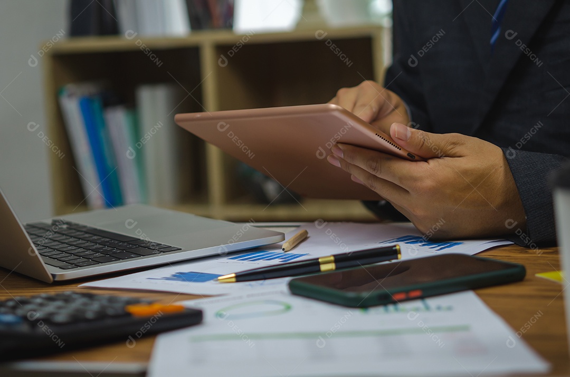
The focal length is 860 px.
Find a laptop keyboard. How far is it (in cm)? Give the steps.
Pixel: (87, 244)
Opposite edges: (32, 240), (180, 249)
Span in the image = √((180 - 32)² + (249 - 240)²) = 148 px
Physical span ≈ 11.2 cm
Depth = focal length · physical span / span in the image = 860 · 11.2 / 148 = 65.1 cm
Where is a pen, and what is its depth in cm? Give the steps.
Pixel: (317, 265)
Opposite edges: (218, 281), (399, 251)
Span in the image = √((399 - 218)² + (281 - 251)²) = 183 px
Physical span ≈ 12.0 cm
Depth = focal length · physical span / span in the image = 860 · 12.0 / 183 = 56.4 cm
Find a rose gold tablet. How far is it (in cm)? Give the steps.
Pixel: (294, 145)
Opposite edges: (174, 119), (420, 158)
Span in the image = √((420 - 174)² + (158 - 119)²) = 249 px
Physical span ≈ 19.3 cm
Depth = focal length · physical span / span in the image = 860 · 19.3 / 249 = 66.7 cm
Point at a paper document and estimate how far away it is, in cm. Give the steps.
Pixel: (273, 255)
Opposite edges: (92, 286), (509, 242)
Span in the image = √((509 - 92)² + (286 - 242)²) = 419 px
Physical span ≈ 31.0 cm
Depth = focal length · physical span / span in the image = 860 · 31.0 / 419 = 63.6 cm
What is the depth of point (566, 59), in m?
0.777
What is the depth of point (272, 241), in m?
0.658
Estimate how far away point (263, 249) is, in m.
0.660
